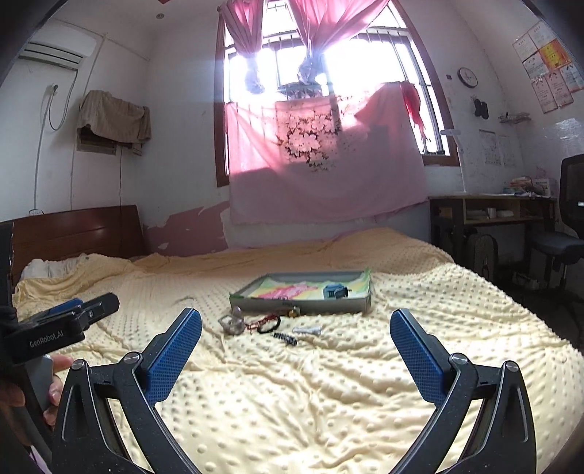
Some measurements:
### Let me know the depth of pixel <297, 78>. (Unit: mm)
1348mm

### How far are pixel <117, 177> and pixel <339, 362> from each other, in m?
2.068m

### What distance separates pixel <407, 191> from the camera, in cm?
126.4cm

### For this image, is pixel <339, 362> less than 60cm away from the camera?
yes

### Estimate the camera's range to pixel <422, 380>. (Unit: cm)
6.6cm

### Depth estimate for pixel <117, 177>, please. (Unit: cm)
140.5cm

